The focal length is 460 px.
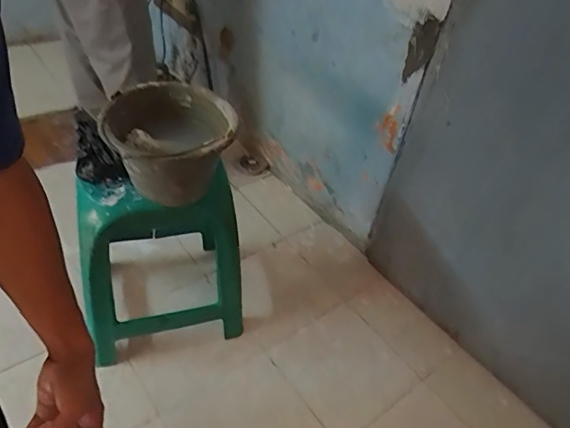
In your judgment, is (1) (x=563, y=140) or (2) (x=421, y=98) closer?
(1) (x=563, y=140)

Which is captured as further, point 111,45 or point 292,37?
point 292,37

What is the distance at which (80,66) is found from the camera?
152.9cm

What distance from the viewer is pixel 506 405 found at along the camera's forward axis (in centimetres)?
119.9

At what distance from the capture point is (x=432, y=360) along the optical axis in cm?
123.4

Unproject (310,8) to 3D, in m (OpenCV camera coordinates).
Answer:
(0.073, -0.595, 1.330)

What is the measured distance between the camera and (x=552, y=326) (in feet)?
3.965

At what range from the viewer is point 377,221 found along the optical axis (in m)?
1.437

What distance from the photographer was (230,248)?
101.6 centimetres

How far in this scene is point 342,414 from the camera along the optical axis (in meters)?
1.113

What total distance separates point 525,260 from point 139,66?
121.1cm

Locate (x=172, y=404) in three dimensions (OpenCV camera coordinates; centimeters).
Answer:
(-26.6, 45.0, 108.2)

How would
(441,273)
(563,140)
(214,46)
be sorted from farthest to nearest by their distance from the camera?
1. (214,46)
2. (441,273)
3. (563,140)

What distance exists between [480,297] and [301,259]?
0.536 m

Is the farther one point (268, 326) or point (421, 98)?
point (268, 326)

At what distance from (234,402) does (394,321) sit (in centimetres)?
50.1

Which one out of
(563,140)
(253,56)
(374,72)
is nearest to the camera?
(563,140)

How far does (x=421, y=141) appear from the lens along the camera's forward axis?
1.168 m

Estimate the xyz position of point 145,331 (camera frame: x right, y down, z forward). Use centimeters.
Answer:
(-34.2, 28.9, 112.9)

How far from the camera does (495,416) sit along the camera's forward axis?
1163mm

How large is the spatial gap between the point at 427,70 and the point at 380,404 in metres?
0.813

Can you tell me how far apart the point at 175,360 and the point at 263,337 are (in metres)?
0.240

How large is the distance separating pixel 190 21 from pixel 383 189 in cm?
108.4
